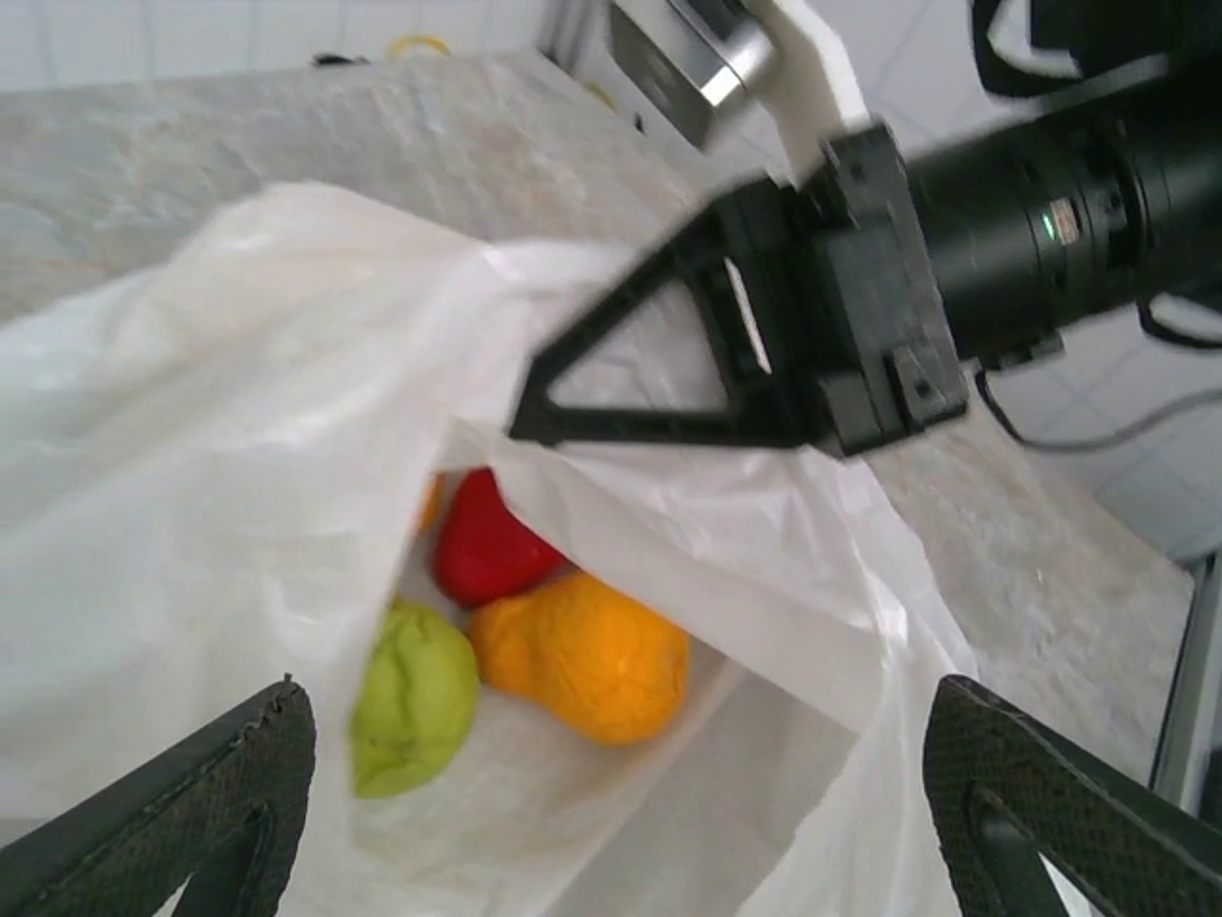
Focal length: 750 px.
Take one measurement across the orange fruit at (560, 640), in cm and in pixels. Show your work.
True span ≈ 8.4 cm
Opposite edges: (491, 604), (680, 704)
Span in pixels = sqrt((680 - 491)^2 + (704 - 604)^2) = 214 px
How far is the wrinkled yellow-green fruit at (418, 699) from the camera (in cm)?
24.9
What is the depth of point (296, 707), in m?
0.092
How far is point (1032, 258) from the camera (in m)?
0.169
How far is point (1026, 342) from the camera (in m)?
0.186
